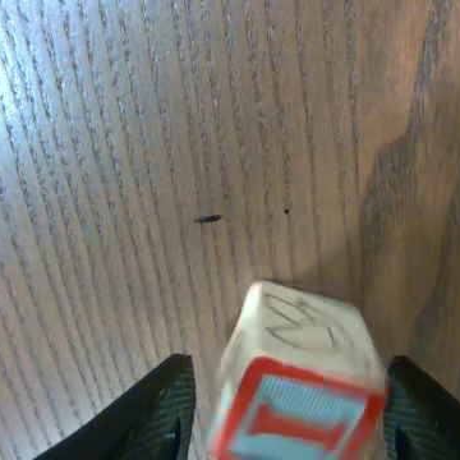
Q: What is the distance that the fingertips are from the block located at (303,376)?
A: 1.0 centimeters
